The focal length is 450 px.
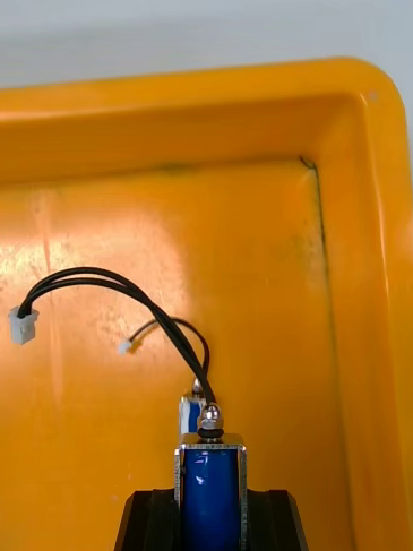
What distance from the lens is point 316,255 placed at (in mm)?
248

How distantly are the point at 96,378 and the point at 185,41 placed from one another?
19.8 cm

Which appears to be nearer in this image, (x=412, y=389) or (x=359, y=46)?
(x=412, y=389)

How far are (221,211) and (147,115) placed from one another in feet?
0.24

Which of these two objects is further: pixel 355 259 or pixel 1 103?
pixel 355 259

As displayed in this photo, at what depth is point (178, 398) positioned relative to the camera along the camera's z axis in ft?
0.79

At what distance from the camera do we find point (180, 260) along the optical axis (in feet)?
0.81

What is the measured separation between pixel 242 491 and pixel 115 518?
6.81 inches

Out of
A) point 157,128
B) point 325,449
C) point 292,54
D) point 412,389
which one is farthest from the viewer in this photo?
point 292,54

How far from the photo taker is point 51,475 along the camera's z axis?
0.24m

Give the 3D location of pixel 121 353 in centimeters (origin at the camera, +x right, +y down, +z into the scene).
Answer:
(-4.7, 4.3, 24.4)

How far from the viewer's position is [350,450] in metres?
0.23

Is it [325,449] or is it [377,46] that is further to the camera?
[377,46]

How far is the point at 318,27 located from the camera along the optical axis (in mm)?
262

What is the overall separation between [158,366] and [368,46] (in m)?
0.22

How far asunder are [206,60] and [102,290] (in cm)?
14.4

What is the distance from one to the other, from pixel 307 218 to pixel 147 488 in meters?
0.17

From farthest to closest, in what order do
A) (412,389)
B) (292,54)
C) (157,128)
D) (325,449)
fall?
(292,54) > (325,449) > (157,128) > (412,389)

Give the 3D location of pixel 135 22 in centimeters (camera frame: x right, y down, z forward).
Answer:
(-4.1, -14.6, 26.2)

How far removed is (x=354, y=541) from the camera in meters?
0.23

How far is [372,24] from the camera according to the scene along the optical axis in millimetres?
262

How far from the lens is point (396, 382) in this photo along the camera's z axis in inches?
6.85

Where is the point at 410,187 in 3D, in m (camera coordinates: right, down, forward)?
(0.083, -0.036, 0.180)
